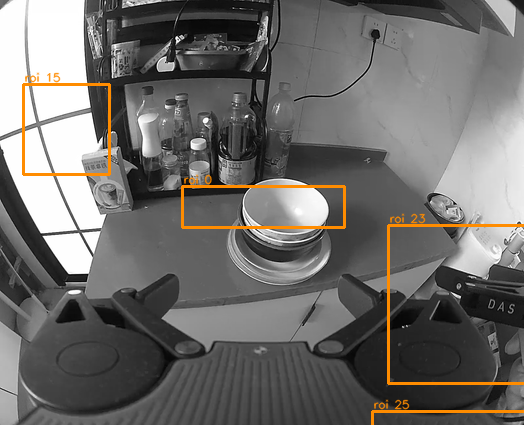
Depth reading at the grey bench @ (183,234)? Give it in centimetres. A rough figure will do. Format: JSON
{"estimate_cm": 52}
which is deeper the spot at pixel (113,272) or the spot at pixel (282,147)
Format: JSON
{"estimate": "spot at pixel (282,147)"}
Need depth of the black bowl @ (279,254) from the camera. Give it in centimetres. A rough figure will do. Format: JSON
{"estimate_cm": 41}
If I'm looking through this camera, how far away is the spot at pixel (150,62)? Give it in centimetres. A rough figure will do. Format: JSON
{"estimate_cm": 47}
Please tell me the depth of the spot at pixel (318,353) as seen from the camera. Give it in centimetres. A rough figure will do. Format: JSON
{"estimate_cm": 6}
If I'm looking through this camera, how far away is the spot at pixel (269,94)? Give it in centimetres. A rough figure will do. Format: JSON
{"estimate_cm": 68}
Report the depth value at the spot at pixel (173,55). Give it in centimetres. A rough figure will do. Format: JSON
{"estimate_cm": 41}
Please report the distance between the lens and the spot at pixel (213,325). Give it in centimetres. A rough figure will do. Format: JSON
{"estimate_cm": 50}
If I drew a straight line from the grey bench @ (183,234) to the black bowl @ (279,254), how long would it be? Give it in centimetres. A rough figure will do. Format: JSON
{"estimate_cm": 23}
